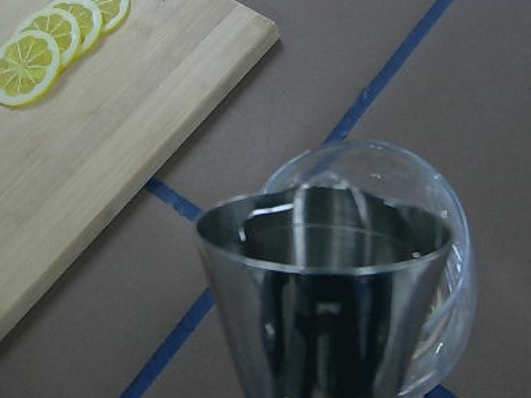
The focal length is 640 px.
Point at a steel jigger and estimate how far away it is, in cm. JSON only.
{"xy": [325, 274], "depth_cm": 16.5}
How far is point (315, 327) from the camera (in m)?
0.17
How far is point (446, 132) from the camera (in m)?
0.41
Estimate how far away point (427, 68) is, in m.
0.44
